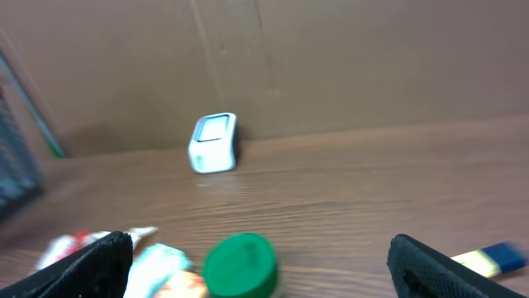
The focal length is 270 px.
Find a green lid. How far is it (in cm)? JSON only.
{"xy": [241, 270], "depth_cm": 22.1}
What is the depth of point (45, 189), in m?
0.697
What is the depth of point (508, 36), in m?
0.453
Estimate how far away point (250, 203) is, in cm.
44.1
